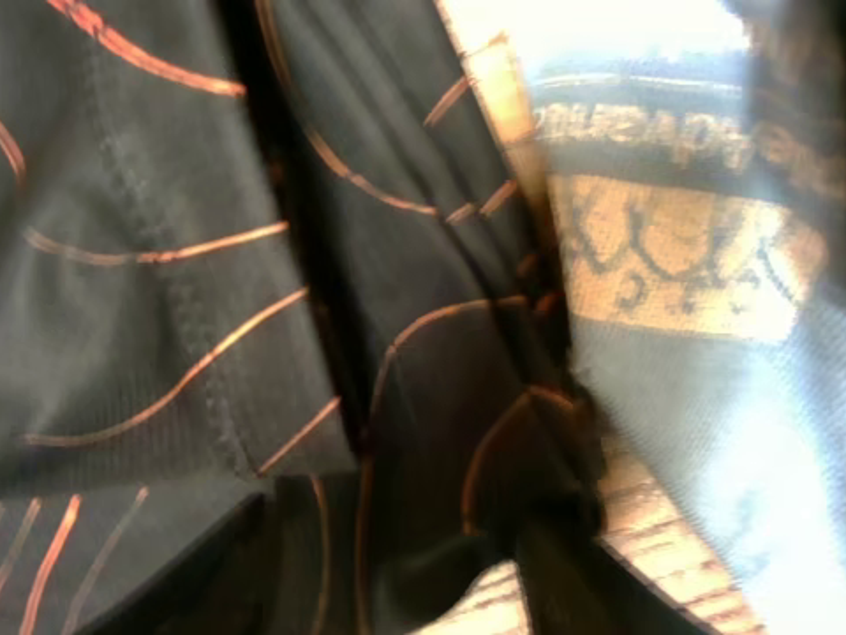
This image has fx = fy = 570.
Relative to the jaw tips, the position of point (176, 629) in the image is lower.
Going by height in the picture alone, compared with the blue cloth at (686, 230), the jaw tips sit lower.
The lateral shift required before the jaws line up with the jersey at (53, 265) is 47 millimeters left.
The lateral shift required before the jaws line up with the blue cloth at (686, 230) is 36 millimeters right.
